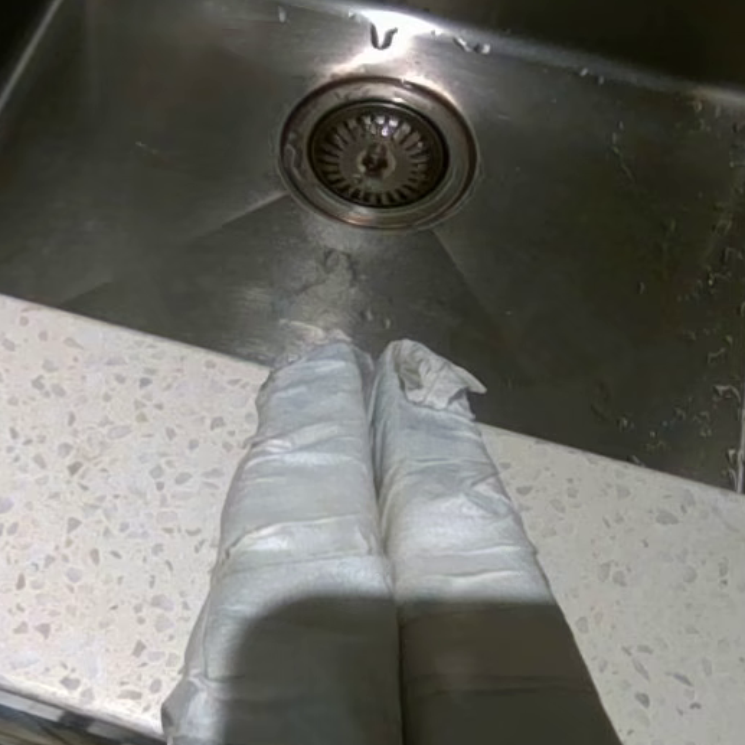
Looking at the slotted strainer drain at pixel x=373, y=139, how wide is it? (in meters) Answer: 0.118 meters
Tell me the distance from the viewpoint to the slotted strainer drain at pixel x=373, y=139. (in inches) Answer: 22.7 inches
